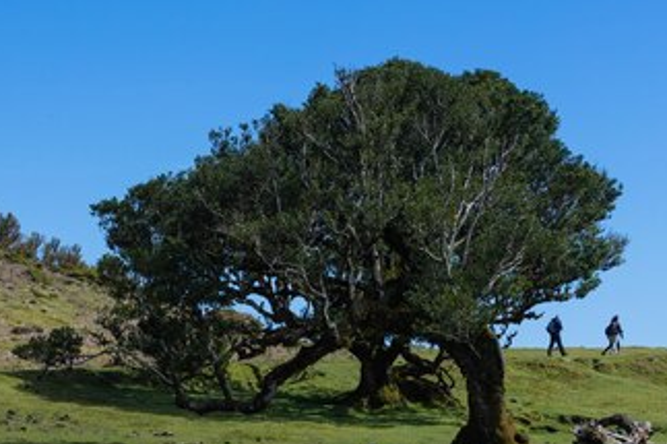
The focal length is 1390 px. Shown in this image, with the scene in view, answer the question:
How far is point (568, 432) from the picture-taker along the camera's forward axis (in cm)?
5456

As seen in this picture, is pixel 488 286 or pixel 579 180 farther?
pixel 579 180

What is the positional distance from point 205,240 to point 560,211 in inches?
509

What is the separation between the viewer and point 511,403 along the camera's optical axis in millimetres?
61039

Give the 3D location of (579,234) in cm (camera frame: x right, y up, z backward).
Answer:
(799, -39, -4607)

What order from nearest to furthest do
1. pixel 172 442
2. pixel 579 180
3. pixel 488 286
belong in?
pixel 488 286, pixel 172 442, pixel 579 180

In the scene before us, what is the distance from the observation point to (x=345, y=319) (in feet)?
135

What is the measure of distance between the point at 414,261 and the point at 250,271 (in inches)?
252

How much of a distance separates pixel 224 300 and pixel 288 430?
6.66 meters

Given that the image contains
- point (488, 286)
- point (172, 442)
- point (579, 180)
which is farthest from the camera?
point (579, 180)

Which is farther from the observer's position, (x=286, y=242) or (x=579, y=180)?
(x=579, y=180)

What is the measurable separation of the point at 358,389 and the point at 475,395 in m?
22.3

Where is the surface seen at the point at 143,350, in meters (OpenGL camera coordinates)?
(-6.50, -4.39, -47.48)

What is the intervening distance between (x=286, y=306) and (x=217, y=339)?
676cm

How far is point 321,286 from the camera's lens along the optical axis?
40430 millimetres

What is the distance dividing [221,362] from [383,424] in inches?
472

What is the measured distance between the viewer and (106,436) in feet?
150

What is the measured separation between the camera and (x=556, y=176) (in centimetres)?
5663

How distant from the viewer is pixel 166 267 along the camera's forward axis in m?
47.5

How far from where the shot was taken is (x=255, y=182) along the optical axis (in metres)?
43.4

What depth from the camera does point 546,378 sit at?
70167 millimetres

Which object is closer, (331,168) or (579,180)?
(331,168)

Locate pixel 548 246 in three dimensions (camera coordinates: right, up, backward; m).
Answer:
(6.14, -0.70, -40.50)
